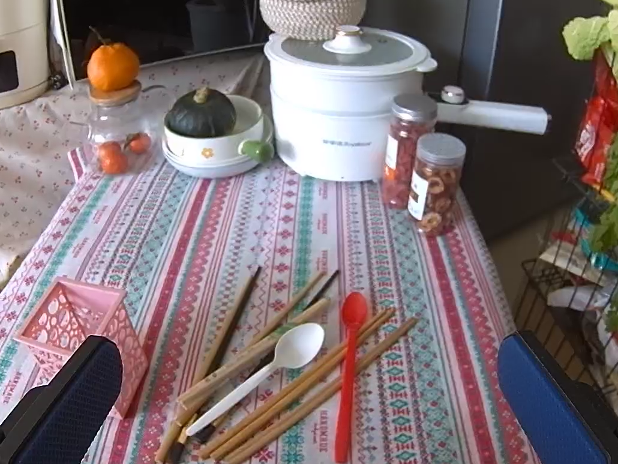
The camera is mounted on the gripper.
### depth from camera for the pink basket
Measure in cm.
Approx. 36.0 cm.

### Quick one: depth of the white spoon at x=299, y=346 (cm)?
Approx. 41.0 cm.

### What's the spatial distance between the red spoon at x=356, y=305 and the pink basket at x=75, y=310 (cm)?
Approx. 28.1 cm.

